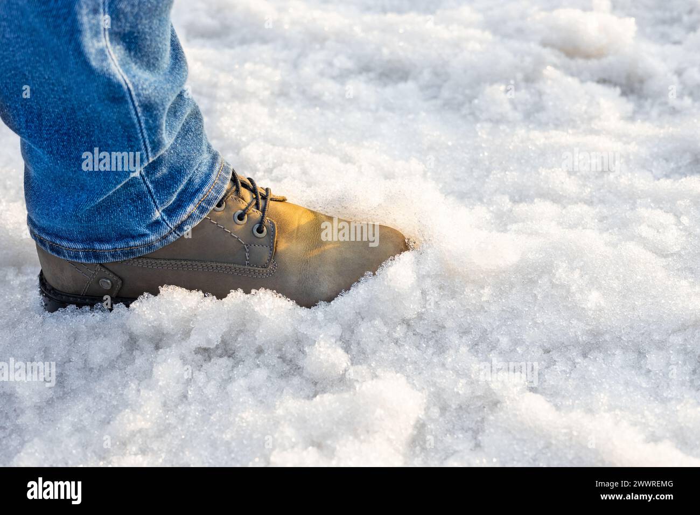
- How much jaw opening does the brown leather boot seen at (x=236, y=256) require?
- 0.090 metres
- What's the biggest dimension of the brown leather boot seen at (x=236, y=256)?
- 0.293 metres
